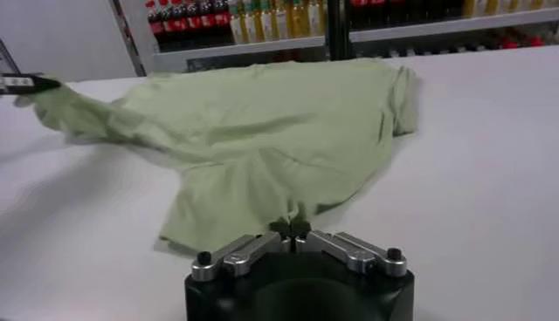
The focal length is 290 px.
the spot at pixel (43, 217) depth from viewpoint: 32.7 centimetres.
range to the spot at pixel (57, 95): 41.0 centimetres.
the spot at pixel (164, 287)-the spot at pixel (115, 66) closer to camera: The spot at pixel (164, 287).
